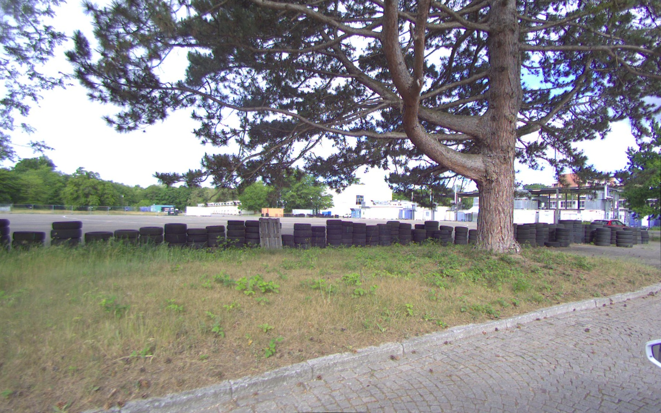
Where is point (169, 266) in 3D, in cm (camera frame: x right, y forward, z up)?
(-318, 661, -108)

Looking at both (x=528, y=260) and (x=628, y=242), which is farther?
(x=628, y=242)

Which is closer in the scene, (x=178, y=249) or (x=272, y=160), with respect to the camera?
(x=178, y=249)

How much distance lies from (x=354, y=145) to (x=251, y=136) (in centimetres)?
447

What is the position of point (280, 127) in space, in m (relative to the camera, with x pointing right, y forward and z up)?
(-1.50, 9.60, 2.23)

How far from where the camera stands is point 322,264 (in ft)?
24.5

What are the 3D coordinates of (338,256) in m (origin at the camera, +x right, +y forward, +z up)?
(0.16, 8.88, -1.21)

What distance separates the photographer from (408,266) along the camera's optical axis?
7496 millimetres

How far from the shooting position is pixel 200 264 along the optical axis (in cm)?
654

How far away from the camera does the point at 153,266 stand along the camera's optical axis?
6744mm

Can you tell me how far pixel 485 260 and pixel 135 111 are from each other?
8.72 m

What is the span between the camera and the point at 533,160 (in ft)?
49.5

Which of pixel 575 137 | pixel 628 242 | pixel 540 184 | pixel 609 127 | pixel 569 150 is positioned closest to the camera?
pixel 569 150

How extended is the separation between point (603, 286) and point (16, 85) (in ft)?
36.4

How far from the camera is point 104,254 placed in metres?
7.18

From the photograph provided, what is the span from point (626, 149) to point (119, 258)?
3490cm

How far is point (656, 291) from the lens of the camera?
23.3ft

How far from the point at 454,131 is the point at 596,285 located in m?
5.13

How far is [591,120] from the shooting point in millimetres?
15107

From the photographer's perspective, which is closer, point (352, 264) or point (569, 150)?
point (352, 264)

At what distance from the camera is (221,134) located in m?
9.05

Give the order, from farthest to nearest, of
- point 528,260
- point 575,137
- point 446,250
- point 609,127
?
1. point 575,137
2. point 609,127
3. point 446,250
4. point 528,260

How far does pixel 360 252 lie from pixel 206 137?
5.27 meters
